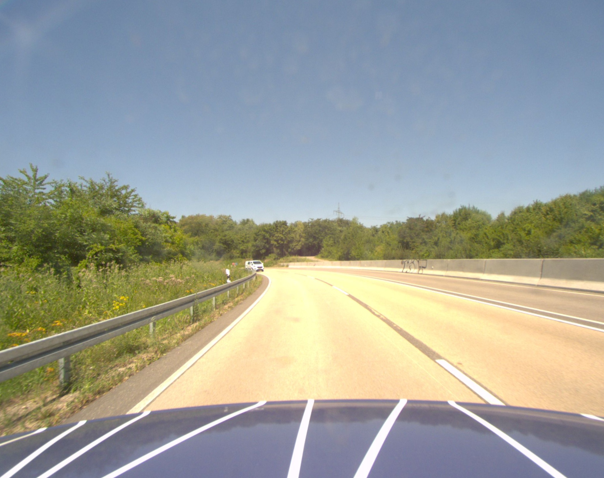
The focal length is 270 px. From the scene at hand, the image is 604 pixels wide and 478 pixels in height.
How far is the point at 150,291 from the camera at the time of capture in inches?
379

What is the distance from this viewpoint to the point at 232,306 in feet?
33.3

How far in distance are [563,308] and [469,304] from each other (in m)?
2.25

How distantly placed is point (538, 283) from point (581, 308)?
4.71 m

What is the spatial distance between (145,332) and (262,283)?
15.6 meters

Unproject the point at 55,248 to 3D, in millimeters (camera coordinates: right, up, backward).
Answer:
(-11611, -492, -13384)

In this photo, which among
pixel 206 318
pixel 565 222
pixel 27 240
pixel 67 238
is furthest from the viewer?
pixel 565 222

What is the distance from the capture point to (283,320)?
24.9 ft

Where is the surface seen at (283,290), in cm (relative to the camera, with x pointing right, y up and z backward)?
(-104, -298, -1565)

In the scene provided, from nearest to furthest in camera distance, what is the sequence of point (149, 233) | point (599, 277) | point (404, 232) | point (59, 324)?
1. point (59, 324)
2. point (599, 277)
3. point (149, 233)
4. point (404, 232)

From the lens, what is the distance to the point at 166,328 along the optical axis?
22.3ft

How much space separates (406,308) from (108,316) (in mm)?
8630

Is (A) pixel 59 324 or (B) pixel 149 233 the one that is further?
(B) pixel 149 233

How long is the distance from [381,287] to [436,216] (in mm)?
53689

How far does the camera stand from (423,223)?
49.3 meters

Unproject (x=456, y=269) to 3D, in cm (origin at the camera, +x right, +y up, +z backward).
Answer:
(1001, -195, -1705)

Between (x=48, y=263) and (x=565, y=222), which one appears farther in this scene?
(x=565, y=222)

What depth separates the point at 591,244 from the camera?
27.3 m

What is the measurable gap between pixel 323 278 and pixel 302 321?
15.8 metres

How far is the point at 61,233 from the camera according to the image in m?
13.8

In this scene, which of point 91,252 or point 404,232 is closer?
point 91,252

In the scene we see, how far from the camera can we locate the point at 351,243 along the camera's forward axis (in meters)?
67.3

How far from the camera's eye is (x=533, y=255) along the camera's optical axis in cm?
1683
